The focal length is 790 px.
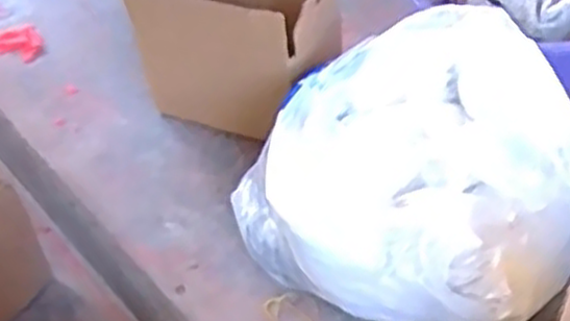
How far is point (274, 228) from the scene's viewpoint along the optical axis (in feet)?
2.41

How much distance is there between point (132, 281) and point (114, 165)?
146 millimetres

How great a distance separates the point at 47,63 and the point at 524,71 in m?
0.60

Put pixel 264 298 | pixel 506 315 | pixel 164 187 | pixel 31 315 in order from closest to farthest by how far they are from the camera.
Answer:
1. pixel 506 315
2. pixel 264 298
3. pixel 164 187
4. pixel 31 315

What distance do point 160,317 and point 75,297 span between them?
259mm

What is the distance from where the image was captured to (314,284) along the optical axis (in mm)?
691

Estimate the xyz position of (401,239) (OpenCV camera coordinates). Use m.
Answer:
(0.093, 0.062, 0.622)

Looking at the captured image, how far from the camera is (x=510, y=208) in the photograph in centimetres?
67.1

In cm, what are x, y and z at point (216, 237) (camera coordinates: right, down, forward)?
(-7.0, 7.8, 81.4)

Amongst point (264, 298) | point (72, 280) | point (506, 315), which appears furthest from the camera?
point (72, 280)

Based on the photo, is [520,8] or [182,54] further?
[520,8]

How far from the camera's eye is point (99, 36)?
103.6 cm

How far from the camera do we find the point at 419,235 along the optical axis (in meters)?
0.62

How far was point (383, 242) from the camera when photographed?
2.104 ft

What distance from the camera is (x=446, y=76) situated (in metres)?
0.75

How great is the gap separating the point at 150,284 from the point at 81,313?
9.09 inches

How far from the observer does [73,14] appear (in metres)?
1.09

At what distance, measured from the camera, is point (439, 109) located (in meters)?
0.74

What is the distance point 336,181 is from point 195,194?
0.20 meters

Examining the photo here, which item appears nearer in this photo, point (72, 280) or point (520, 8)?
point (520, 8)

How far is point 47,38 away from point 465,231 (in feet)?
2.15

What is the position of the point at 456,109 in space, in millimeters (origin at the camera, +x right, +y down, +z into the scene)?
(165, -48, 749)

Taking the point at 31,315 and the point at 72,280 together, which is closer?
the point at 31,315
